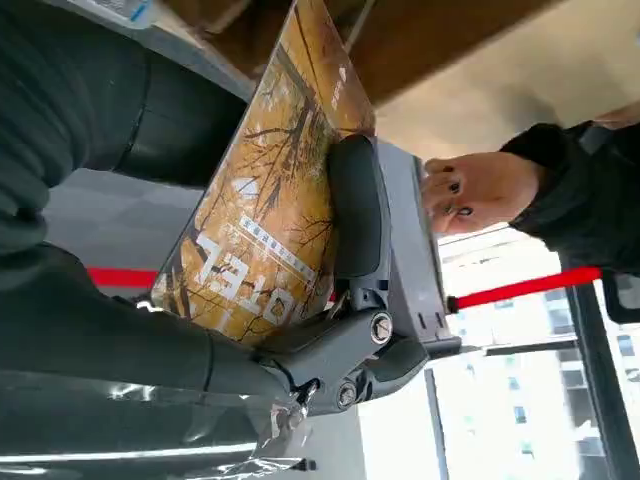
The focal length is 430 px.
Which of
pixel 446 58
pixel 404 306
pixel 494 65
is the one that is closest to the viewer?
pixel 446 58

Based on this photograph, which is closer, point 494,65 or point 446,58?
point 446,58

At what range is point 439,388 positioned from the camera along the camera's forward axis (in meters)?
3.85

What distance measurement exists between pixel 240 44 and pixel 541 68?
13.55 inches

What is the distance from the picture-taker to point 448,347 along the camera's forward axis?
1291mm

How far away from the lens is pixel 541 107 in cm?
47.8

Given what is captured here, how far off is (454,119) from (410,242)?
3.024ft

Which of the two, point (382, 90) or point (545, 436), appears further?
point (545, 436)

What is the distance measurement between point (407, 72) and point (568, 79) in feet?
1.16

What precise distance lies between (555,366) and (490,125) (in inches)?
132.79

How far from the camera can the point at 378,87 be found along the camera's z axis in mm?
177

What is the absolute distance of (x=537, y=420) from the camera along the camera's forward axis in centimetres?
326.0

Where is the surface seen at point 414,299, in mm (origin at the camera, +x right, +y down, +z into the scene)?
(284, 178, 1278)

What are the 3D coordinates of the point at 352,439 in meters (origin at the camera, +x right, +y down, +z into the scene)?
(0.240, 1.449, 3.107)

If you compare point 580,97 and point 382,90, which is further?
point 580,97

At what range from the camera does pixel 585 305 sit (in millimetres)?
3055

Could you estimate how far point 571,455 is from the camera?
3.06 metres

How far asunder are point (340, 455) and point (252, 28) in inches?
134.35

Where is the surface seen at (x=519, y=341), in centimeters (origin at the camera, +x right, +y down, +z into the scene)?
(164.0, 83.5, 343.4)

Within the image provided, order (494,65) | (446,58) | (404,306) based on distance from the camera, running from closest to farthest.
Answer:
(446,58), (494,65), (404,306)

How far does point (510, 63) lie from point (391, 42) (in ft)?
0.92

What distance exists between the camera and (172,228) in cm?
303.8

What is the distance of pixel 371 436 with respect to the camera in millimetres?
3156
